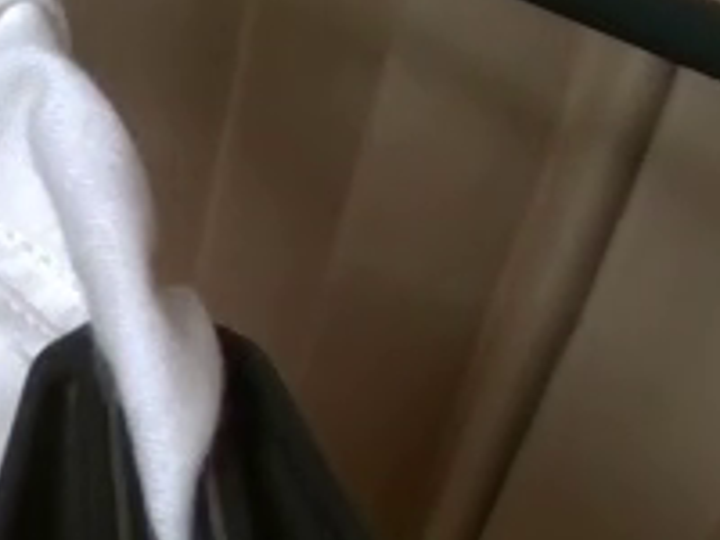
Operator: depth of the point at column 581, row 394
Robot: 79.5 cm.
Operator: So how far away from us is the point at column 523, row 538 in this picture?
Robot: 84.3 cm.
Operator: Give me the direct distance from the point at column 523, row 538 to the point at column 552, row 415.
Robot: 9.7 cm.
Operator: Which of the point at column 221, row 243 and the point at column 502, row 279 is at the front, depth-wise?
Robot: The point at column 502, row 279.
Operator: Along the viewing direction, how far away is the point at column 671, row 315?
Robot: 76.4 cm.
Operator: What's the depth to the point at column 552, row 415?
Robot: 80.7 cm.
Operator: Depth estimate for the point at column 372, row 333, please.
Robot: 94.7 cm.
Operator: what's the real distance the point at column 581, row 394 to the point at column 502, row 279
Robot: 10.3 cm.
